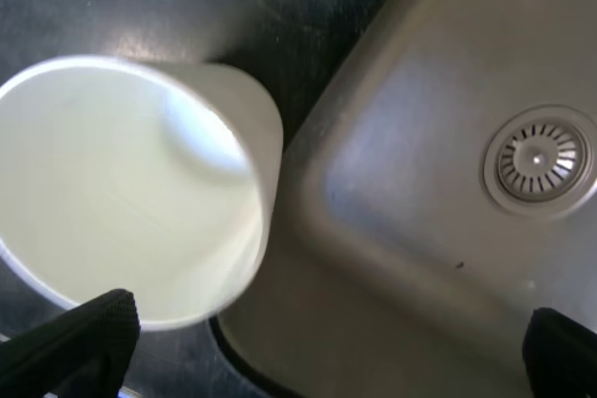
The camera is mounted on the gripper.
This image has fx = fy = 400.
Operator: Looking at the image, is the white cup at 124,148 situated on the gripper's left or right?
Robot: left
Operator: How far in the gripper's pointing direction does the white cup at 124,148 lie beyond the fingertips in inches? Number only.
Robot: 2.0
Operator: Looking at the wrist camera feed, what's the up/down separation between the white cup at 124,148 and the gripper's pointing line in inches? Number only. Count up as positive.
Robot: +0.9
